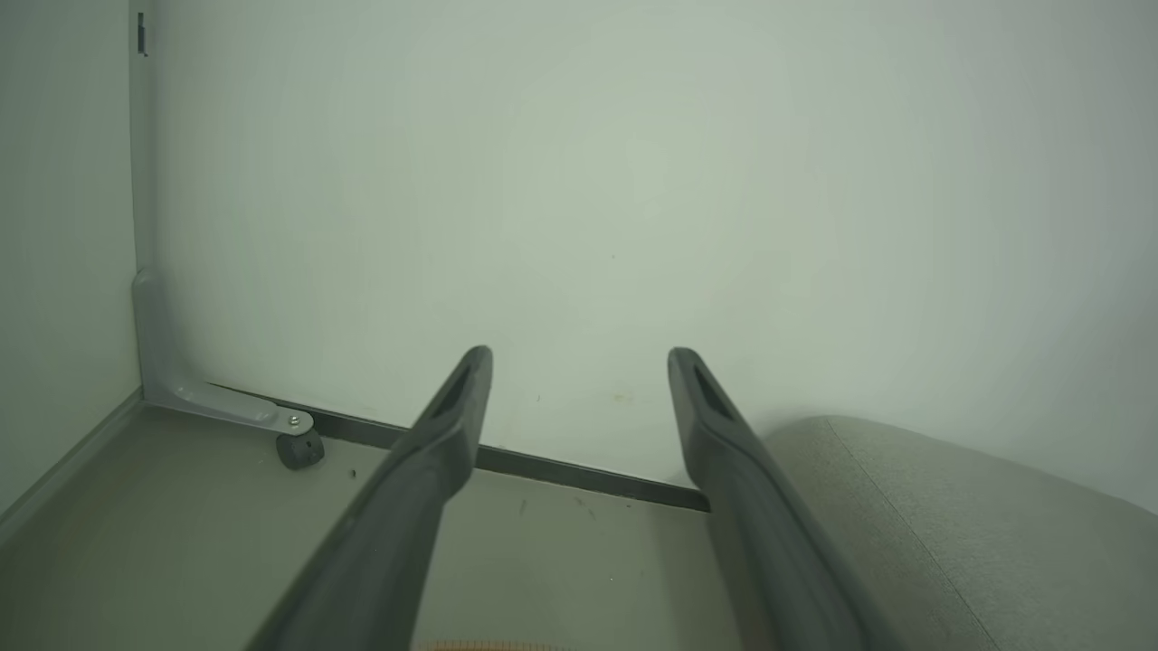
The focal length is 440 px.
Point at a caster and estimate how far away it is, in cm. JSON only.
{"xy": [299, 448], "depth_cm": 61.2}
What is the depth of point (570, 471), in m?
0.778
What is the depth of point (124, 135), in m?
0.407
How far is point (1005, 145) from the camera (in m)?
0.525
